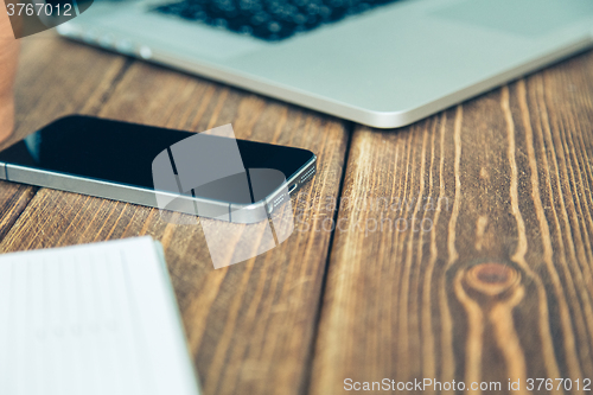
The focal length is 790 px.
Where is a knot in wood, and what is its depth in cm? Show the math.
Pixel: (491, 278)
Endpoints: (465, 278), (520, 278)
Size in the image = 520 - 465 = 55 px
Physical size: about 2.0 cm
Distance from the camera = focal length * physical size / size in the image = 790 * 2.0 / 55 = 28.7 cm
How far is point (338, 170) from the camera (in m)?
0.358
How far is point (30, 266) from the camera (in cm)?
28.5
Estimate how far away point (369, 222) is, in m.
0.319
